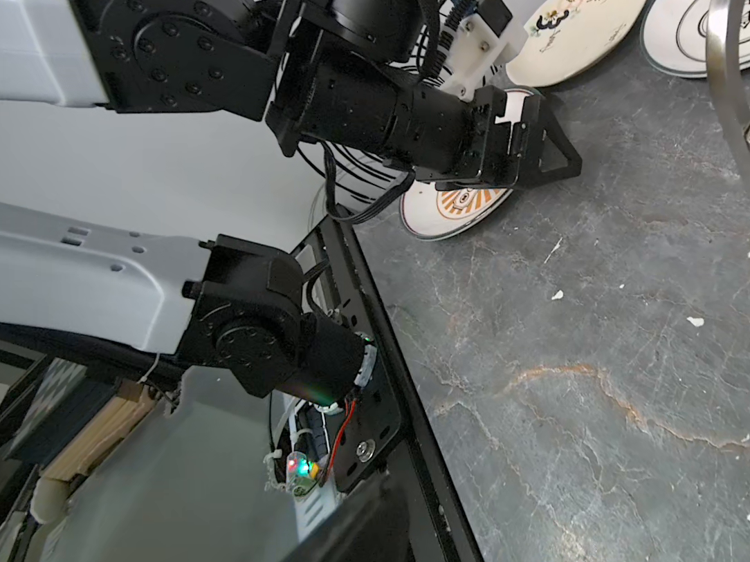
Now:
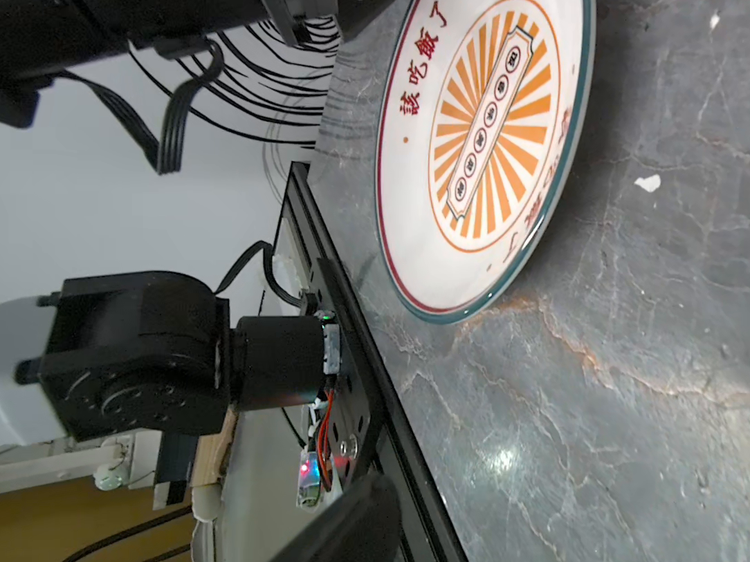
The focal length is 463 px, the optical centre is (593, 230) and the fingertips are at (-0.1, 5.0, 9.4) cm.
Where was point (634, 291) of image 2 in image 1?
[674, 378]
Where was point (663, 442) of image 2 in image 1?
[677, 467]
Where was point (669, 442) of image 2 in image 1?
[682, 467]
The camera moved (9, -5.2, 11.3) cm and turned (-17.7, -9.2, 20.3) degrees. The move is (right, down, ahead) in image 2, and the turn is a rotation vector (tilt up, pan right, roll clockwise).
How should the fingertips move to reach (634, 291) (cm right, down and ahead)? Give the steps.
Match in image 1: (674, 378)
Lens distortion: small
Corrected for the turn = (674, 378) rotated by (17.7, 9.2, -20.3) degrees = (770, 186)
Disparity in x = 770 - 634 = 136 px
Pixels from centre = 770 - 593 = 177 px
Depth = (focal length · move right - pixels from centre · move ahead) / disparity = (463 · 9 - 177 · 11.3) / 136 = (4167 - 2000.1) / 136 = 2166.9 / 136 = 15.9 cm
Right of the camera = (x - centre x) · depth / focal length = (634 - 593) · 15.9 / 463 = 1.4 cm
Down from the camera = (y - centre y) · depth / focal length = (291 - 230) · 15.9 / 463 = 2.1 cm
From the fingertips = (right, down, depth) - fingertips = (1.4, 2.1, 15.9) - (-0.1, 5.0, 9.4) = (1.5, -2.9, 6.5) cm
If I closed now, would that point be between the fingertips? no
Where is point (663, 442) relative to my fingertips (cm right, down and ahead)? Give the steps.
Match in image 1: (677, 467)
Lens distortion: small
Corrected for the turn = (677, 467) rotated by (17.7, 9.2, -20.3) degrees = (795, 263)
Disparity in y = 263 - 442 = -179 px
Pixels from centre = 263 - 230 = 33 px
Depth = (focal length · move down - pixels from centre · move ahead) / disparity = (463 · (-5.2) - 33 · 11.3) / (-179) = (-2407.6 - 372.9) / (-179) = -2780.5 / (-179) = 15.5 cm
Right of the camera ≈ 2.3 cm
Down from the camera ≈ 6.7 cm
From the fingertips = (right, down, depth) - fingertips = (2.3, 6.7, 15.5) - (-0.1, 5.0, 9.4) = (2.4, 1.7, 6.1) cm
If I closed now, would that point be between the fingertips? no
